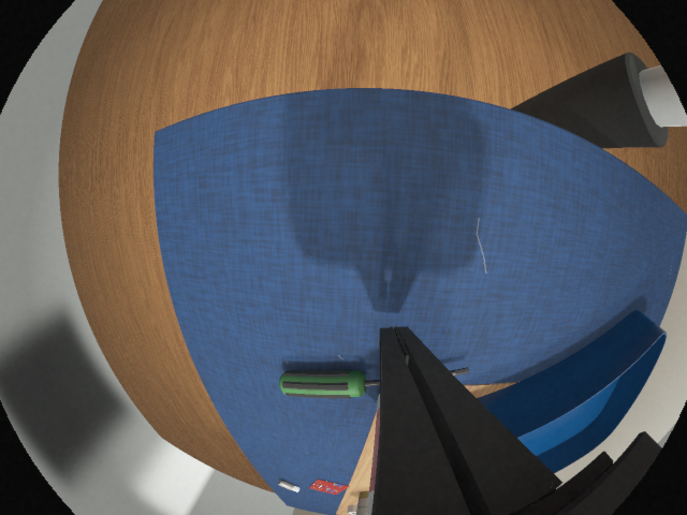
Q: What's the as-the-crow-flies distance from pixel (359,75) to the plug at (288,485)?
A: Close to 126.2 centimeters.
Q: Compute the depth of the plug at (288,485) in camera coordinates.
A: 27.0 centimeters or so.
Q: How much deeper does the card at (327,486) sit in the image than the screwdriver at (331,383)?
A: Approximately 11.5 centimeters.
Q: What's the depth to pixel (173,386)?
A: The camera is 170.1 centimeters from pixel (173,386).
Q: How far away from the viewer does pixel (180,138) sit?
A: Close to 12.3 centimeters.
Q: How far is pixel (340,25) from me, looking through this camera?
A: Roughly 65.6 centimeters.
Q: Estimate how far from the lens pixel (359,441) is.
A: 18.8 centimeters, roughly.
